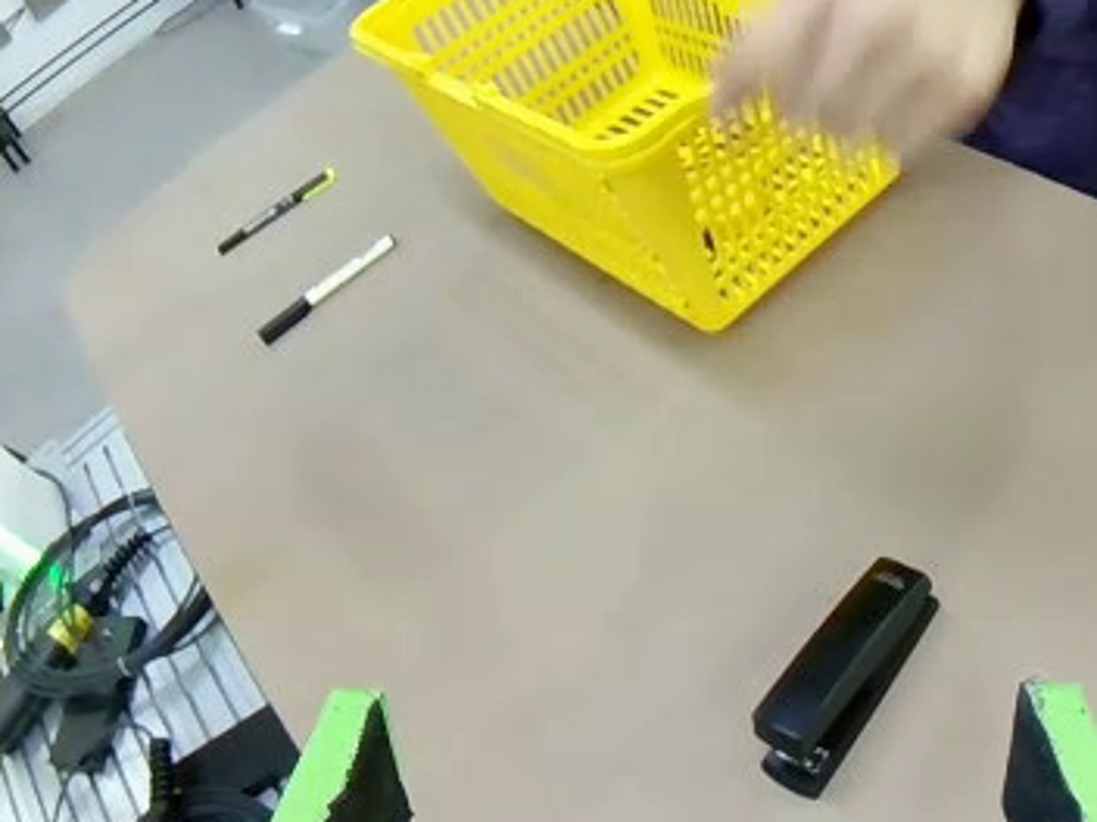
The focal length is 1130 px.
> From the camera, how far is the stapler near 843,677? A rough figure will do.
Looks like 50 centimeters.
